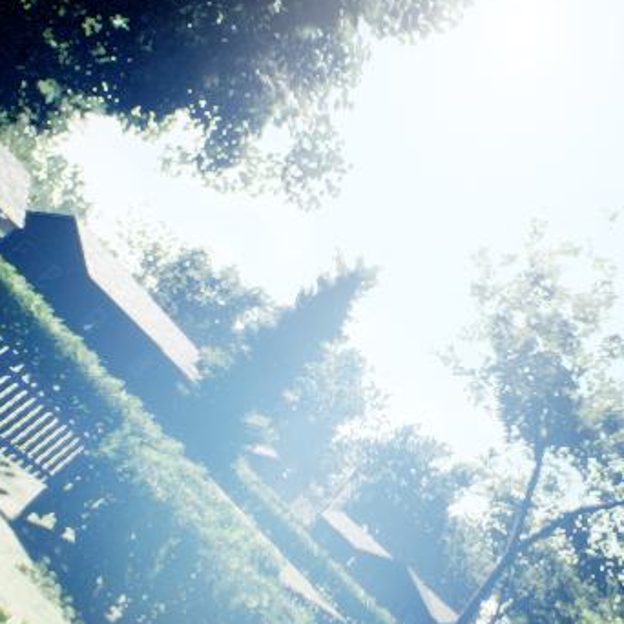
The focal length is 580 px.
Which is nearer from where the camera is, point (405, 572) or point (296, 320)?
point (296, 320)

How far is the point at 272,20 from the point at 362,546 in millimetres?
65038

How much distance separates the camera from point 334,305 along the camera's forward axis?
44116 mm

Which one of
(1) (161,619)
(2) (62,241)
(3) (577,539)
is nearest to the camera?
(1) (161,619)

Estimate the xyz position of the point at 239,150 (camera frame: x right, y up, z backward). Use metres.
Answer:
(-2.85, 6.57, -25.65)

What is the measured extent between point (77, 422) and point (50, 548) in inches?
80.9

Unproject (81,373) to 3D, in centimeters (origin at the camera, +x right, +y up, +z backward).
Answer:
(-859, -249, -2282)

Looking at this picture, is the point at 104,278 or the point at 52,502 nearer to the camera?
the point at 52,502

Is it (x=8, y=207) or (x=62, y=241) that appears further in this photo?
(x=62, y=241)

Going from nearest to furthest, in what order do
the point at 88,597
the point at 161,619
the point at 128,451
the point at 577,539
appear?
the point at 161,619 → the point at 88,597 → the point at 128,451 → the point at 577,539

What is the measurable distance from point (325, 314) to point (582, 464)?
2071 cm

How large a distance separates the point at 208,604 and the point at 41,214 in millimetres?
39626

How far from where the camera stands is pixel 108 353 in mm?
39215

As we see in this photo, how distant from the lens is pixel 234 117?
91.4 ft

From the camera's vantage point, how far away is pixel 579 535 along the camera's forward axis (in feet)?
75.8

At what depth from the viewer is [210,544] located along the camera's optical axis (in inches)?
323

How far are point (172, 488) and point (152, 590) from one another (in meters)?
1.76

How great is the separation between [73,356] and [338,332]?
78.1 feet

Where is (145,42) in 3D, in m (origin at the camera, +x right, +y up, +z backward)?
(-5.77, 9.39, -22.48)

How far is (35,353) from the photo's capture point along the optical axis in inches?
970

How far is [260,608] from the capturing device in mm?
7168

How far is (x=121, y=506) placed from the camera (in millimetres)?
9255

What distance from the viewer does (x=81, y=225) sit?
39.5m
